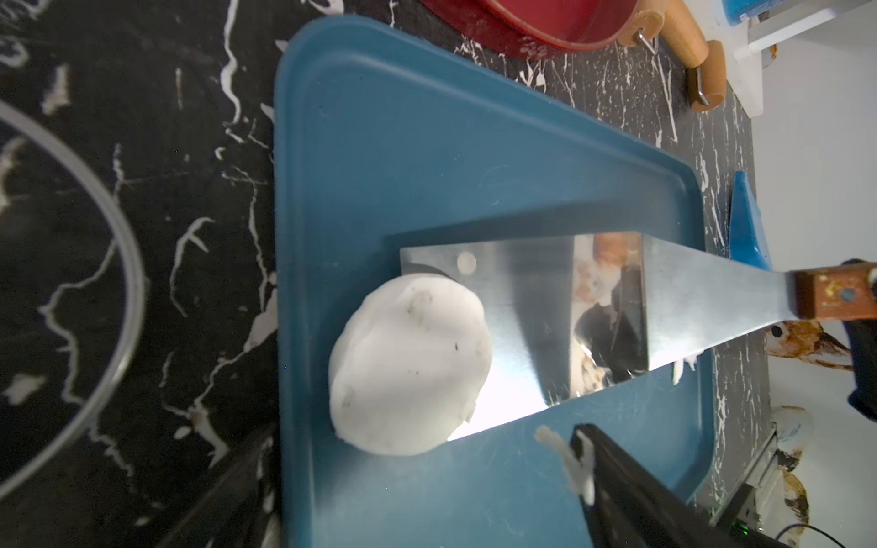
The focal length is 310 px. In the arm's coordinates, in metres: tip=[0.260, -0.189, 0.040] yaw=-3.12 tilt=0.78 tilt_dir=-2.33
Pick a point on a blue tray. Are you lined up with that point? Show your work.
Blue tray: pixel (425, 153)
Going straight down, the gripper lands at: (412, 428)
Error right in the picture ≈ 0.016 m
Error up in the picture ≈ 0.097 m
Picture right, in the arm's axes = (cos(yaw), sin(yaw)) = (cos(-3.12), sin(-3.12)) = (-1.000, -0.022)
Picture up, in the arm's axes = (-sin(yaw), cos(yaw)) = (0.022, -1.000)
Move = error right * picture right + error up * picture up = 0.016 * (-1.000, -0.022) + 0.097 * (0.022, -1.000) = (-0.014, -0.097) m
New position = tip + move = (0.260, -0.189) + (-0.014, -0.097) = (0.246, -0.286) m
Length of the move = sqrt((-0.014)^2 + (-0.097)^2) = 0.098 m
Lined up (within 0.02 m)? 0.098 >= 0.02, so no
